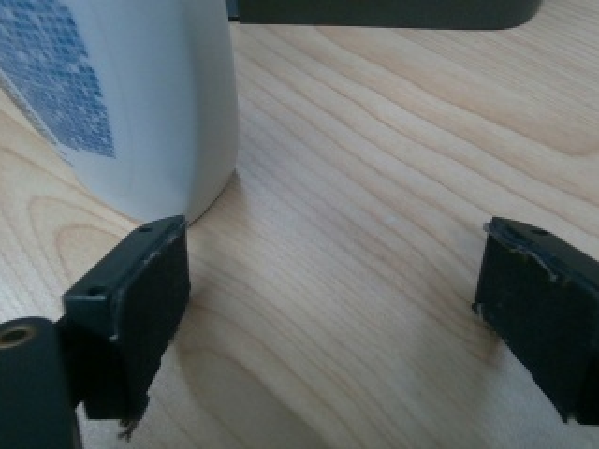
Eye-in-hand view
the point at (x=519, y=169) depth beyond the white bottle at (x=139, y=103) (centimeters)	5.7
range the point at (x=438, y=318) to the point at (x=73, y=253) (centimeters)	9.8
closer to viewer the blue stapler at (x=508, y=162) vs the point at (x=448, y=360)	not in view
camera depth of the point at (x=478, y=115) (centimeters)	13.4
